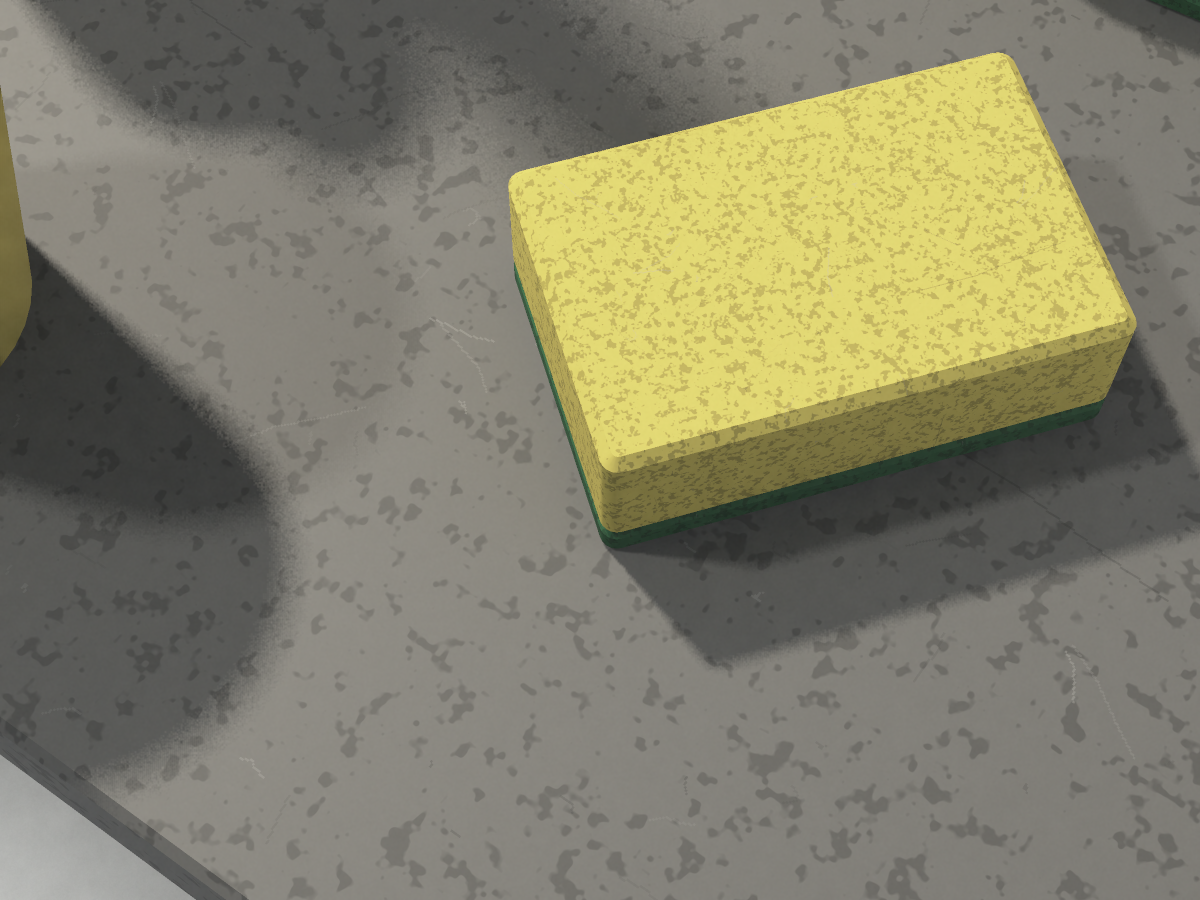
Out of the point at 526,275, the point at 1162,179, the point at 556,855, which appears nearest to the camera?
the point at 556,855

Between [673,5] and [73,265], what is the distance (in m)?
0.132

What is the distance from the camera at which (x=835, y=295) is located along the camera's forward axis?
0.380 metres

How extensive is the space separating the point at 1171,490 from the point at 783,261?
85 millimetres

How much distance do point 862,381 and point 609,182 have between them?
0.193 ft

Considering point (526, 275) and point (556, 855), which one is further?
point (526, 275)

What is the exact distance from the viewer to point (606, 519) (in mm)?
385

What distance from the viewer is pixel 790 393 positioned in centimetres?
37.2

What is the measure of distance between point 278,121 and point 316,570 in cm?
9.9

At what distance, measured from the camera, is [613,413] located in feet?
1.214

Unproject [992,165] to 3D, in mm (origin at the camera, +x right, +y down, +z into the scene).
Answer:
(70, -51, 393)

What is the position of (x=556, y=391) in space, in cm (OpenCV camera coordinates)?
(-0.8, -1.1, 40.4)

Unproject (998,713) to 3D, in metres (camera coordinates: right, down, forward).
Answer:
(0.069, 0.046, 0.382)

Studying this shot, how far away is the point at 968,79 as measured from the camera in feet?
1.316

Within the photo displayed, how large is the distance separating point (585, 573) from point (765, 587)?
0.032m

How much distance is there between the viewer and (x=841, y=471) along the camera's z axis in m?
0.394

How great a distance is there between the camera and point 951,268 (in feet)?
1.256

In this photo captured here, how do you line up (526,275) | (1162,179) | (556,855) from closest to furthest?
(556,855)
(526,275)
(1162,179)

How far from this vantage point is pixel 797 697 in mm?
383

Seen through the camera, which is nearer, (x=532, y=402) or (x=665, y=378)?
(x=665, y=378)

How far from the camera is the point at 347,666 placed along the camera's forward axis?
1.266 feet

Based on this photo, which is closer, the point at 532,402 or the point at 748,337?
the point at 748,337

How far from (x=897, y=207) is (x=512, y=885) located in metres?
0.136
